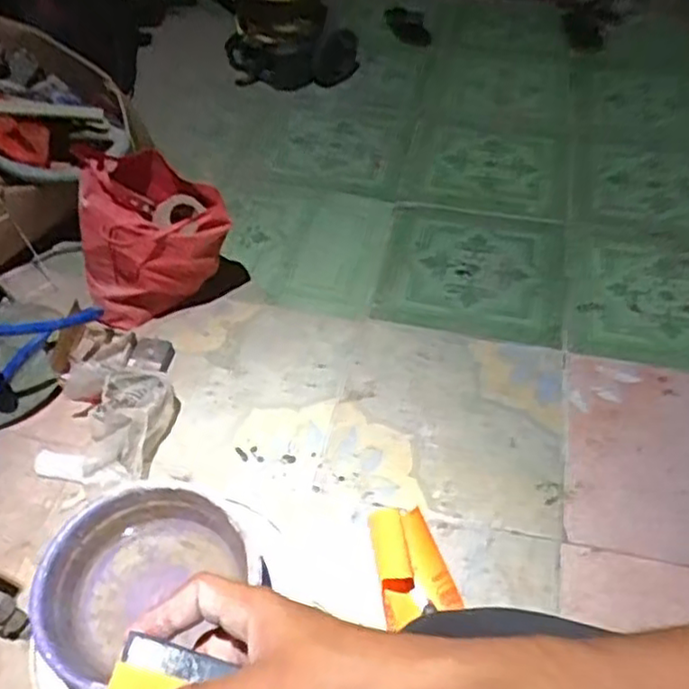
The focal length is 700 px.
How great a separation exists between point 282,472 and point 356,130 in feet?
3.407

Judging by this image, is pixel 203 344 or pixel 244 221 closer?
pixel 203 344

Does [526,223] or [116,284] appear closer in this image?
[116,284]

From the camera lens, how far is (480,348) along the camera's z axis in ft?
4.417

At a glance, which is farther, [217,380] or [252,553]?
[217,380]

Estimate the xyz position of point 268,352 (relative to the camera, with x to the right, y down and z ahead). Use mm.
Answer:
(-146, 15, 1337)

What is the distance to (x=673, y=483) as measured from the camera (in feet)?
3.698

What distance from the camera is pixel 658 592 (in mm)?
1028

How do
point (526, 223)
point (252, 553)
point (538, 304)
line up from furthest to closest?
1. point (526, 223)
2. point (538, 304)
3. point (252, 553)

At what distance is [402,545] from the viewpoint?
3.423 feet

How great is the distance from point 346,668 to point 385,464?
0.869 metres

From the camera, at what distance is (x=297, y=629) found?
328mm

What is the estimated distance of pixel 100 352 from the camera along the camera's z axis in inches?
49.96

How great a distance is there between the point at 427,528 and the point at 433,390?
0.294 m

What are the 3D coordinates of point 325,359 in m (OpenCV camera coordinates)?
(-0.037, 0.028, 1.316)

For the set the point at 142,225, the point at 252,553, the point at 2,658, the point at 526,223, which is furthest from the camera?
the point at 526,223

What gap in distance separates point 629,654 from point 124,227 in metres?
1.099

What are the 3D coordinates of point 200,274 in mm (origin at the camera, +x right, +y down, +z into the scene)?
(-280, -136, 1354)

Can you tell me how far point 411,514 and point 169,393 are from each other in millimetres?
467

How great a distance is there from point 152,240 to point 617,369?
2.878ft

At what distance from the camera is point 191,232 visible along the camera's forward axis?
1.274m

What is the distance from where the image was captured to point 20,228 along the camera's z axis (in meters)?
1.374

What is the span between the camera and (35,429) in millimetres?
1205
